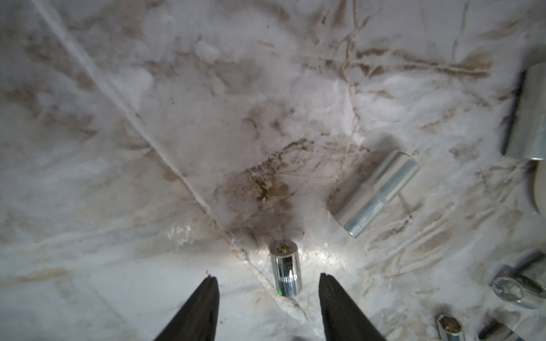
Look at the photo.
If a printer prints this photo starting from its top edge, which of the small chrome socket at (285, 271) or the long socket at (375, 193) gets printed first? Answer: the long socket
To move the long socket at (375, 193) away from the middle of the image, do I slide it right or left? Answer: right
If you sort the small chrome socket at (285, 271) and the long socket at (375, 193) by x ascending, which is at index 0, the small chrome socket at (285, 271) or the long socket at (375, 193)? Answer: the small chrome socket
